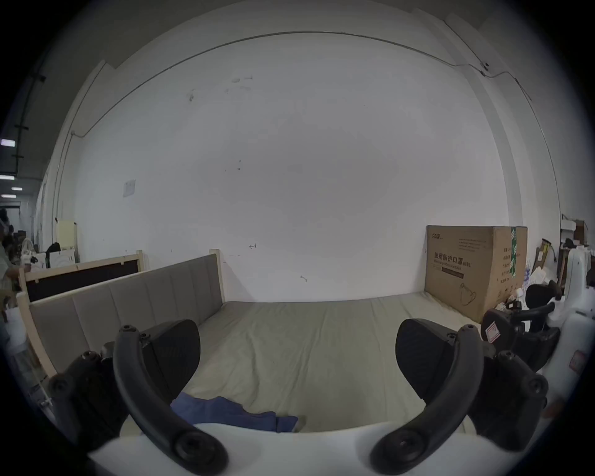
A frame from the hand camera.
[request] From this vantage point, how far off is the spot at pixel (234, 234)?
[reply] about 1.152 m
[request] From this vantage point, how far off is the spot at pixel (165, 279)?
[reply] about 0.613 m
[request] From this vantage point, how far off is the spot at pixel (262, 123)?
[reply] about 1.097 m
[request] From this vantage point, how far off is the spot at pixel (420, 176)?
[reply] about 1.051 m
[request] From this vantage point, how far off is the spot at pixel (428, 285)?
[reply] about 1.043 m
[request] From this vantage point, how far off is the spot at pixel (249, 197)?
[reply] about 1.132 m
